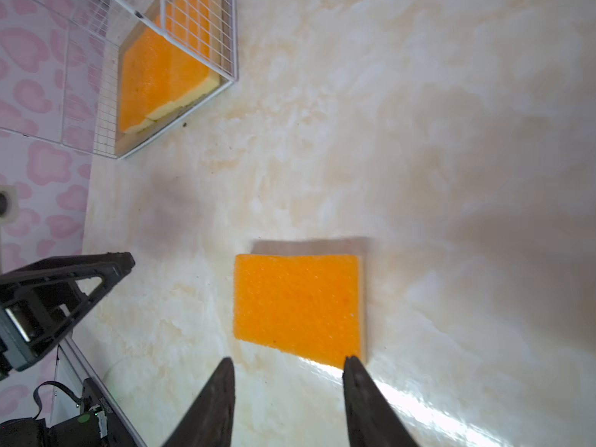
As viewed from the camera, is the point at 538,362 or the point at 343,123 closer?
the point at 538,362

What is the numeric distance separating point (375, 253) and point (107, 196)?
1.684 ft

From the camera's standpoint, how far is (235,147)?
0.269m

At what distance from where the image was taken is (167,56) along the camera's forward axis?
29.7 cm

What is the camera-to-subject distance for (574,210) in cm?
12.7

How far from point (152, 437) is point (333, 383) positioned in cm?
30.0

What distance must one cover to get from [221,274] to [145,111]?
0.226 m

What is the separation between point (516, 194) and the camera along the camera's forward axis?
0.457 feet

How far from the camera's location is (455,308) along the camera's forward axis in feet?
0.495

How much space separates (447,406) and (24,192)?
0.776 metres

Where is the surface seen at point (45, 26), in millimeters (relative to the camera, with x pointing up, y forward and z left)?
(386, 515, 528)

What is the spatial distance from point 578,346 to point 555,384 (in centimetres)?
2.0

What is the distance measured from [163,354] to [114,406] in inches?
7.28

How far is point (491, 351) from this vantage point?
0.461ft

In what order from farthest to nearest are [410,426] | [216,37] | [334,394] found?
[216,37]
[334,394]
[410,426]

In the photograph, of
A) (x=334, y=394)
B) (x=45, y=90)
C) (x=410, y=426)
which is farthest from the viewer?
(x=45, y=90)

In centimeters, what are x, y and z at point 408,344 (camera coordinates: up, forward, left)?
(-7.1, 16.3, -6.9)

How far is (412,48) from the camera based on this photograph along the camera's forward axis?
0.571 ft

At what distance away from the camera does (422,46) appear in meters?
0.170

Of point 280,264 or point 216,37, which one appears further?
point 216,37

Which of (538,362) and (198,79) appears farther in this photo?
(198,79)

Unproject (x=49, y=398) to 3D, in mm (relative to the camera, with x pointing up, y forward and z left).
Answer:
(-390, 581, 595)

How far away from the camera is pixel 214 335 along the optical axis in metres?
0.269
